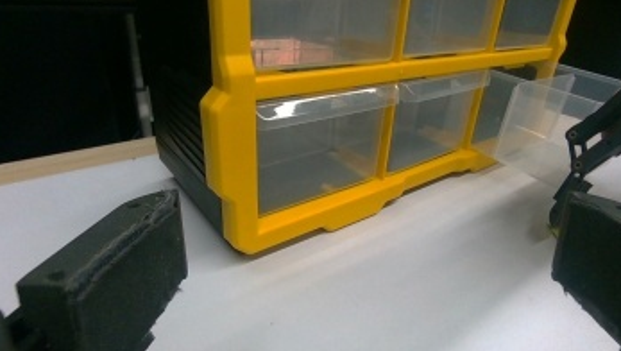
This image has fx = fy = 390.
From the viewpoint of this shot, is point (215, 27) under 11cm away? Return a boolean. False
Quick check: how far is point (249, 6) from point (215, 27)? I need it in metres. 0.023
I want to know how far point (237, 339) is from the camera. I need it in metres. 0.209
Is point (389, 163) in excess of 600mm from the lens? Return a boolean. False
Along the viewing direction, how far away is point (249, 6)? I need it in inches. 7.9
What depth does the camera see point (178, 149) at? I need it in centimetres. 29.6
